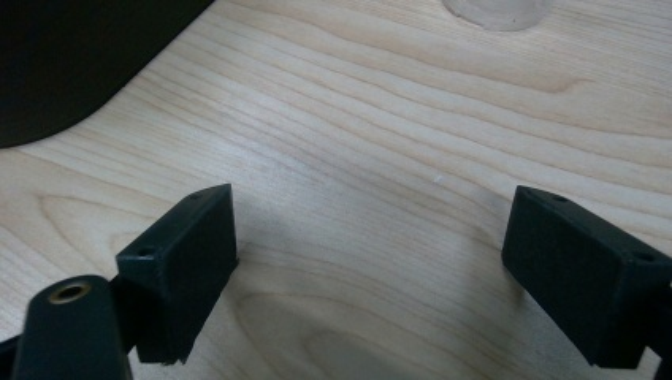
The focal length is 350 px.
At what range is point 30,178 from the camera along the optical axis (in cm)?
11.4

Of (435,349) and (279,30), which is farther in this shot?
(279,30)

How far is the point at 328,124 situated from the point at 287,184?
0.091 feet

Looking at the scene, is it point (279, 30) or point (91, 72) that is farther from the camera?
point (279, 30)

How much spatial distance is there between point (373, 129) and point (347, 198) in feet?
0.095

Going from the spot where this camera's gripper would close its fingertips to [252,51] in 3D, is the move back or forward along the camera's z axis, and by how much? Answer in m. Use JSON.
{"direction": "forward", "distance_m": 0.029}

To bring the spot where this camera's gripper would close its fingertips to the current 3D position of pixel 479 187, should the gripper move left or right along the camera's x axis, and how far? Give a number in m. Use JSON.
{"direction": "right", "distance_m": 0.038}

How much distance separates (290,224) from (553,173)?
0.088 m

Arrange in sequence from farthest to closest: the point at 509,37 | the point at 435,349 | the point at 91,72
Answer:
1. the point at 509,37
2. the point at 91,72
3. the point at 435,349

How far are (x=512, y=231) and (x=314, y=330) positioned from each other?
0.187 feet

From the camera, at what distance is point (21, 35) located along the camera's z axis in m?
0.098

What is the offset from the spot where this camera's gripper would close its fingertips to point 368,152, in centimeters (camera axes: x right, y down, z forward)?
(0.2, -1.9, 0.5)

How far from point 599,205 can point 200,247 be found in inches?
4.63

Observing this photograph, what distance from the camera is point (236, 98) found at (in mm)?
129

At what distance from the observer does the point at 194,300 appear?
6.8cm

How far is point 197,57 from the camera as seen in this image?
14.0cm

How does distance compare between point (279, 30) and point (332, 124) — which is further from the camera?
point (279, 30)

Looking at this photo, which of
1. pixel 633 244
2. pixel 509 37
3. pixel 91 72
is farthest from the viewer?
pixel 509 37

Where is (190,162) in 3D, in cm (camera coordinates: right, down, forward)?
(-4.9, -0.9, 11.6)

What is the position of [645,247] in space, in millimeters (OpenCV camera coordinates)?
(54, 10, 60)

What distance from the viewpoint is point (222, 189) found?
0.274ft

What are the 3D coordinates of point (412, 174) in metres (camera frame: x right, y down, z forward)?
(0.025, -0.005, 0.113)

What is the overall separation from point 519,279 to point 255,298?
0.070 meters

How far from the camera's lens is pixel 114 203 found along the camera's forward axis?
4.29 inches

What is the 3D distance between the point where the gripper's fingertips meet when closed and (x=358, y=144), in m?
0.023

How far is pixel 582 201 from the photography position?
10.8cm

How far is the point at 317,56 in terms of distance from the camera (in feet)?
0.457
